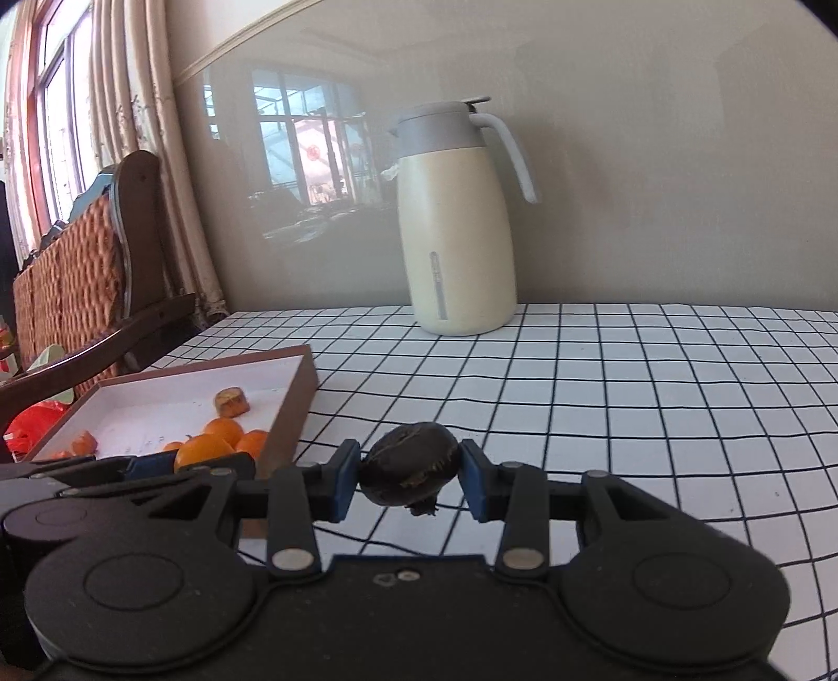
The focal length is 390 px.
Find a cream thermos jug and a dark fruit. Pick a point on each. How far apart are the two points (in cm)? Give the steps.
Cream thermos jug: pixel (452, 206), depth ~ 38.7 cm
Dark fruit: pixel (414, 459), depth ~ 12.5 cm
Difference in the image plane ~ 19.5 cm
Depth difference = 38.7 - 12.5 = 26.2 cm
Distance = sqrt(difference in the image plane**2 + depth difference**2) = sqrt(19.5**2 + 26.2**2) = 32.7 cm
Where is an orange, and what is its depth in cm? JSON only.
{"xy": [202, 448], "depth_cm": 17.5}
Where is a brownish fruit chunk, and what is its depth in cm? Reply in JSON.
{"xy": [231, 403], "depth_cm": 35.3}
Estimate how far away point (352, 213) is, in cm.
58.1
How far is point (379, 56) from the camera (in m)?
0.444
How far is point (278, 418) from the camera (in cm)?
27.9
